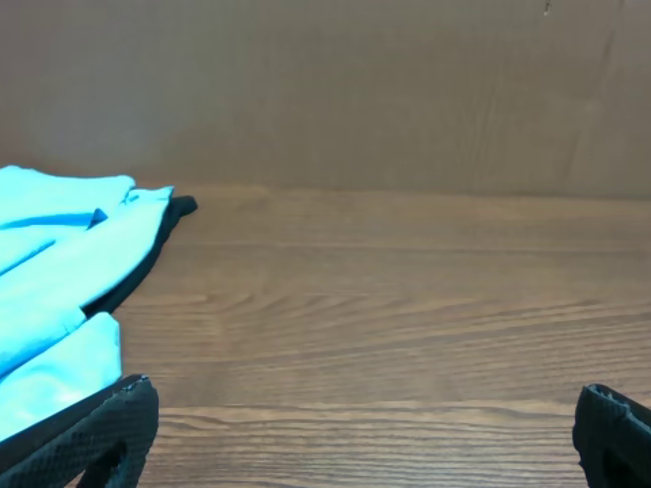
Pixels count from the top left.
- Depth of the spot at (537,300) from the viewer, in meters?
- 0.408 m.
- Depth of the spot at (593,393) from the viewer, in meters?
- 0.084 m.
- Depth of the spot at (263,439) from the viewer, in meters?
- 0.278 m.
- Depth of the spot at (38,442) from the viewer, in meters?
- 0.068 m.
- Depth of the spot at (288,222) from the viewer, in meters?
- 0.527 m.
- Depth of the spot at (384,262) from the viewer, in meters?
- 0.459 m.
